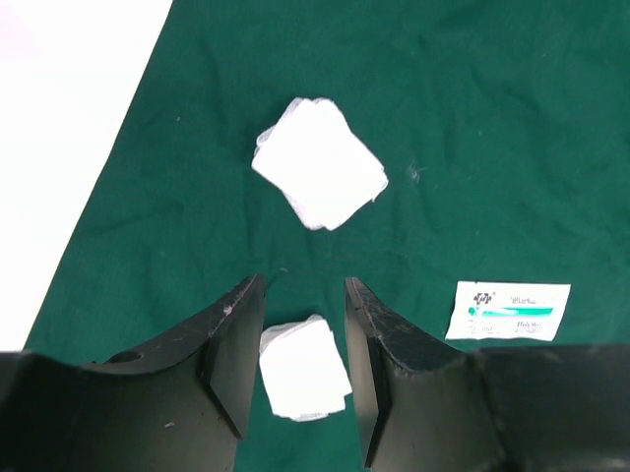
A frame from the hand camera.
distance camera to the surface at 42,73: 18.5 cm.
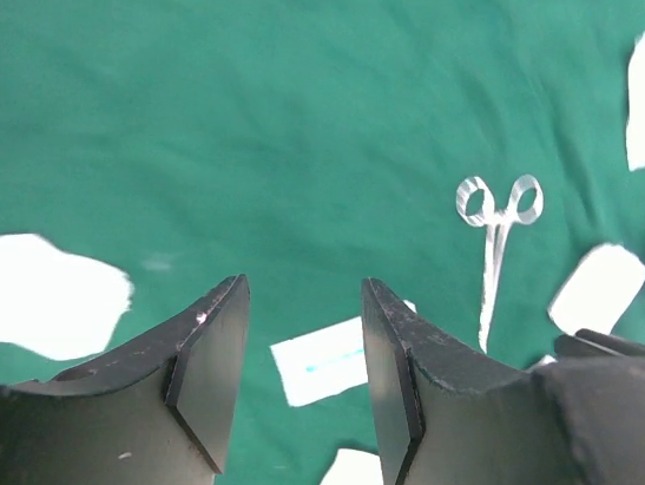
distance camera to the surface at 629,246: 35.5 cm.
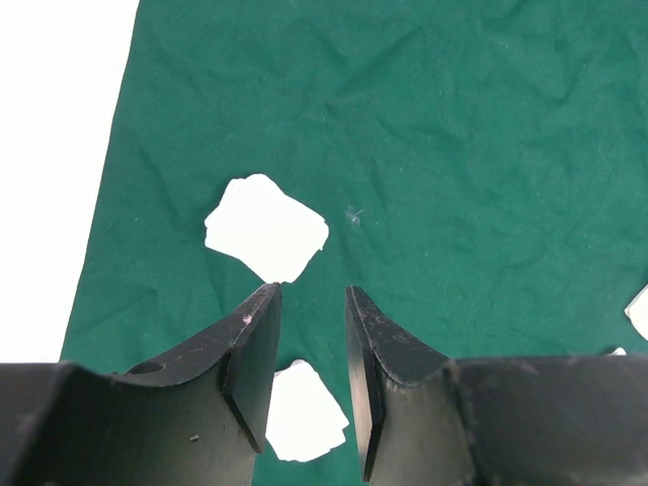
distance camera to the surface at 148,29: 21.9 cm.
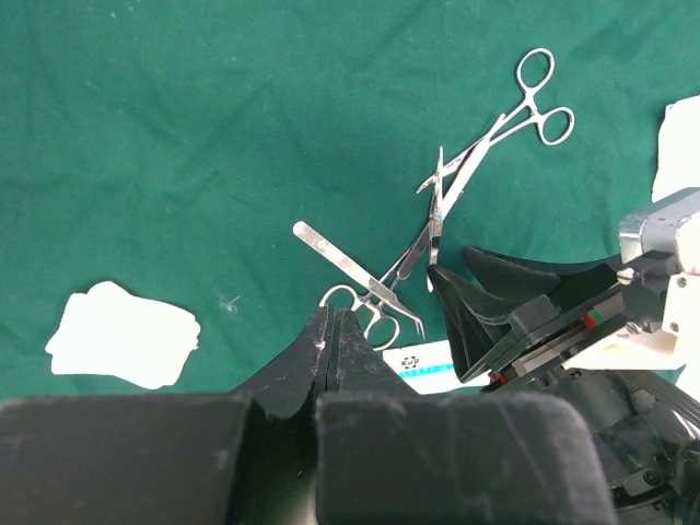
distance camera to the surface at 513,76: 27.4 cm.
